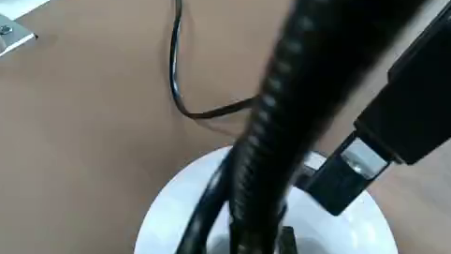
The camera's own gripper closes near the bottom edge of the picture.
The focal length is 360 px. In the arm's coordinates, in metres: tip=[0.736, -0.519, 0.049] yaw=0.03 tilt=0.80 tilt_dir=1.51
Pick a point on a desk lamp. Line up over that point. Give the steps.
Desk lamp: pixel (269, 214)
Spot straight below the gripper: (241, 243)
Gap right in the picture ≈ 0.005 m
Gap up in the picture ≈ -0.017 m, ignoring height (the point only appears above the landing spot because of the viewpoint)
Picture right, in the arm's axes = (cos(yaw), sin(yaw)) = (cos(0.03), sin(0.03)) = (1.000, 0.030)
Picture up, in the arm's axes = (-sin(yaw), cos(yaw)) = (-0.030, 1.000)
Move = gap right × picture right + gap up × picture up = 0.005 × (1.000, 0.030) + (-0.017) × (-0.030, 1.000) = (0.006, -0.017) m
Goal = tip + move = (0.736, -0.519) + (0.006, -0.017) = (0.742, -0.536) m
Distance to move = √(0.006² + (-0.017)²) = 0.018 m
Lined up to begin with (within 0.02 m)? 0.018 < 0.02, so yes
